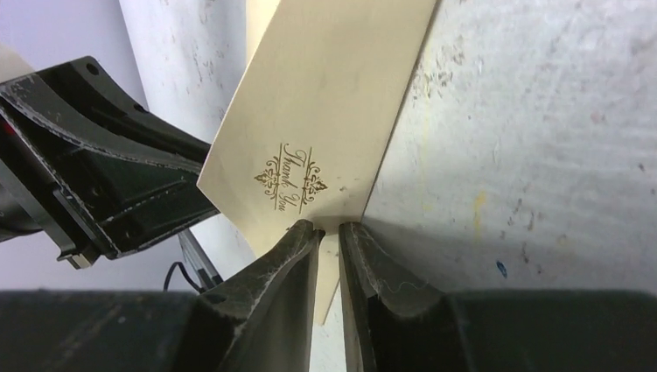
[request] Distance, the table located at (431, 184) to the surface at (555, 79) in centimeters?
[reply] 4.4
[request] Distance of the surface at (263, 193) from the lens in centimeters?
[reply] 15.7
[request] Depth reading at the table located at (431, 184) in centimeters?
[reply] 10.7
